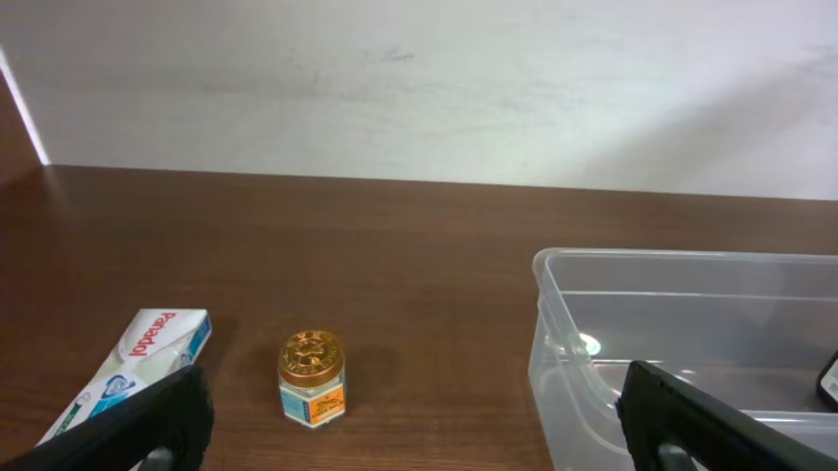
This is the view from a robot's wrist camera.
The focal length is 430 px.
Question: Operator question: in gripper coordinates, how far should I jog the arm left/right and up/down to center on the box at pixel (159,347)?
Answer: left: 18 cm, then down: 12 cm

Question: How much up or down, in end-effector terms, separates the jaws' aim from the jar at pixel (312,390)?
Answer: down: 12 cm

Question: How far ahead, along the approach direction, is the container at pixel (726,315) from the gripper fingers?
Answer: 18 cm

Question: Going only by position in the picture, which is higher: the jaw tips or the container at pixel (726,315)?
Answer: the container at pixel (726,315)

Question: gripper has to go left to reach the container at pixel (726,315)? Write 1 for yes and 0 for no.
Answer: 0

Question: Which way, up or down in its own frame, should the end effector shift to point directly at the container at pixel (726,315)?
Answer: down

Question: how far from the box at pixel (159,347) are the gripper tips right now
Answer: 26 cm

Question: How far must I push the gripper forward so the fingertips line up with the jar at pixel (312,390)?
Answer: 12 cm

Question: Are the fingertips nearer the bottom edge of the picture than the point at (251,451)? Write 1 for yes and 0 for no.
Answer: 0

